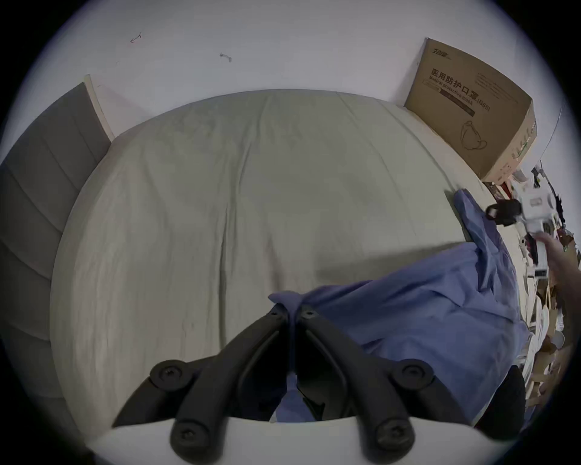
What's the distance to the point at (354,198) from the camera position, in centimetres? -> 24 centimetres
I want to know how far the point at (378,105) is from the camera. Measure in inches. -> 21 inches
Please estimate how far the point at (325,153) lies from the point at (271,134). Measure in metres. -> 0.12 metres
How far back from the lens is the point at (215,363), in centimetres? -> 5 centimetres
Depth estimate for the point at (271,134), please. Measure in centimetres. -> 32 centimetres
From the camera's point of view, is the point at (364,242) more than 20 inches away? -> no
